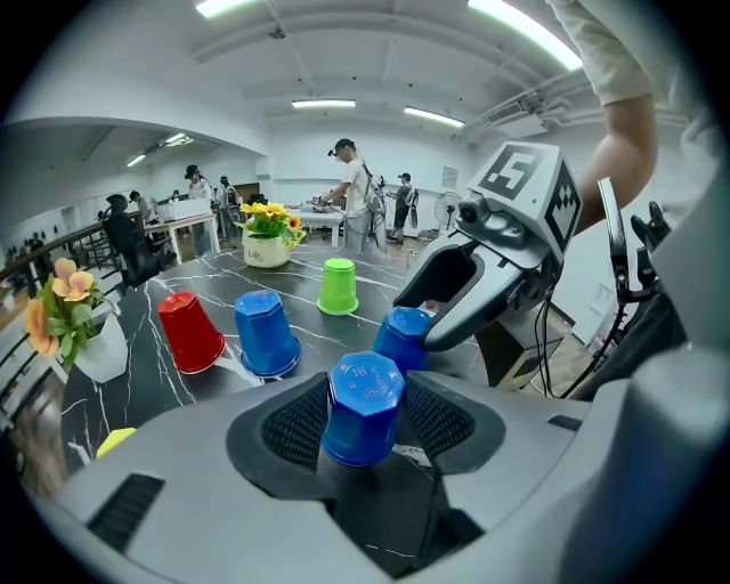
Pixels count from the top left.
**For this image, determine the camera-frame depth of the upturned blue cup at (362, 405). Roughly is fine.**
Approximately 8 cm.

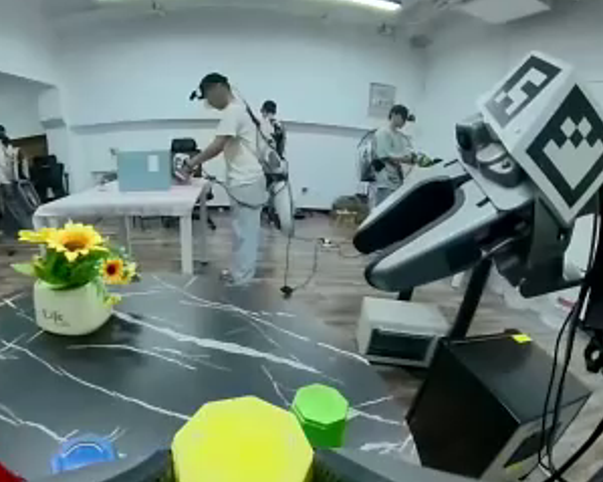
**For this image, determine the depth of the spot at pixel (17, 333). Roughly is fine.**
Approximately 35 cm.

